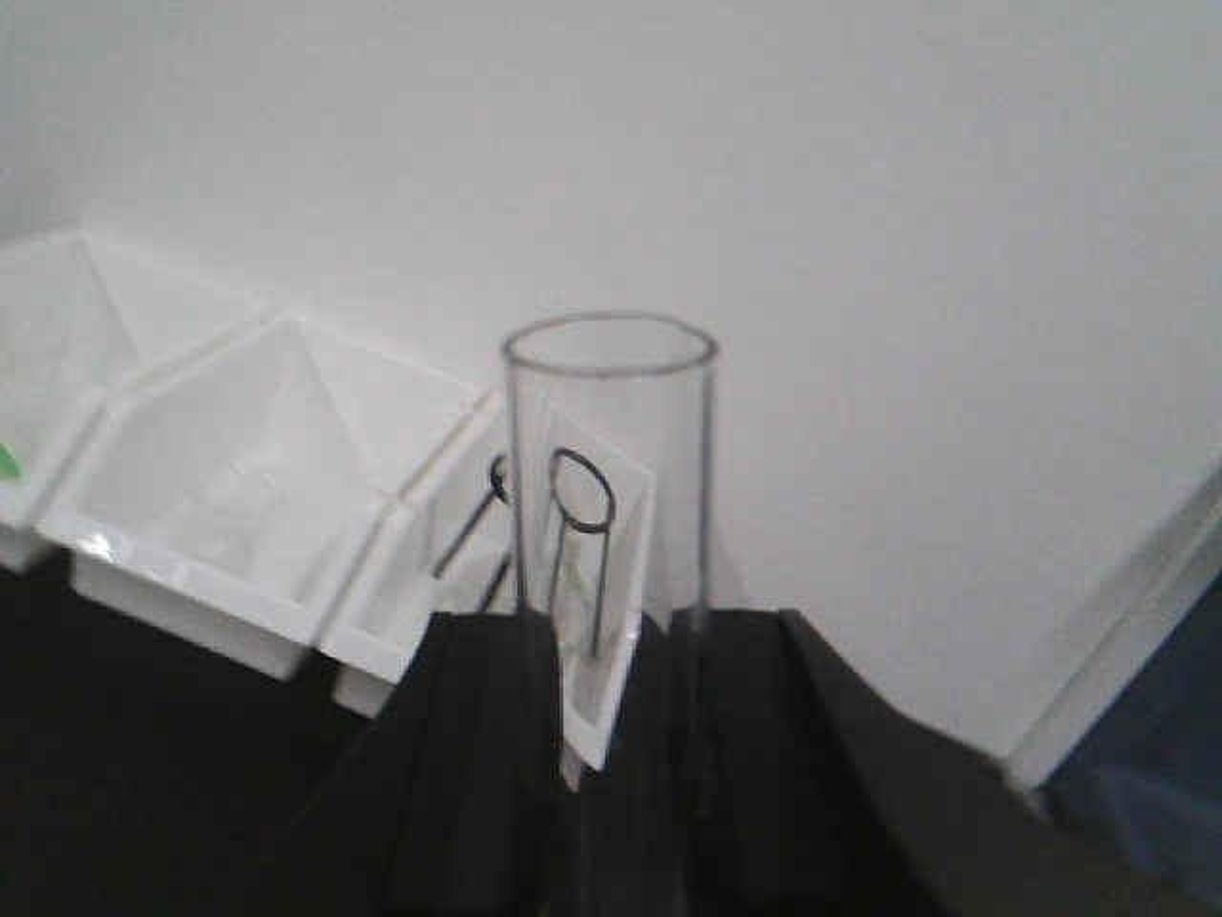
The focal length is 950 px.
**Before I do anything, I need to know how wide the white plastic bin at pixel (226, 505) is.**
approximately 6.0 inches

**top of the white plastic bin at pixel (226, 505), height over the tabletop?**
approximately 3.9 inches

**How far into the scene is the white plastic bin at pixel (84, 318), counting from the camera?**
approximately 26.0 inches

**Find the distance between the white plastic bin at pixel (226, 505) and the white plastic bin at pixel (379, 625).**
approximately 5.5 inches

